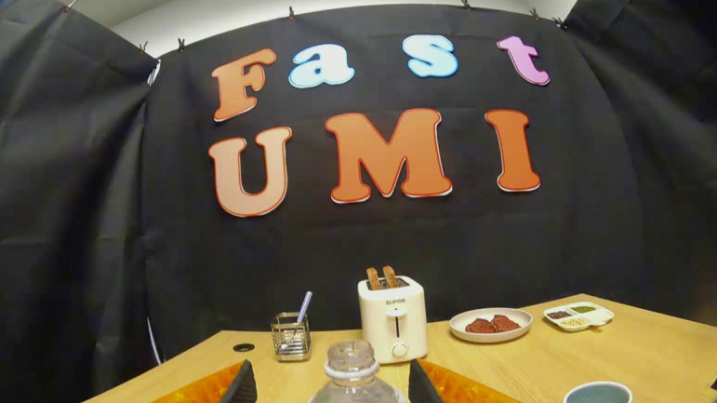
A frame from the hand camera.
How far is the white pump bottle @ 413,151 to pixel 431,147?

This image doesn't seem to have a white pump bottle in it.

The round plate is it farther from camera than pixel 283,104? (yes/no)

no

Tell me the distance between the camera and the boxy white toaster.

approximately 18.0 inches

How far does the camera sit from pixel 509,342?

approximately 17.3 inches

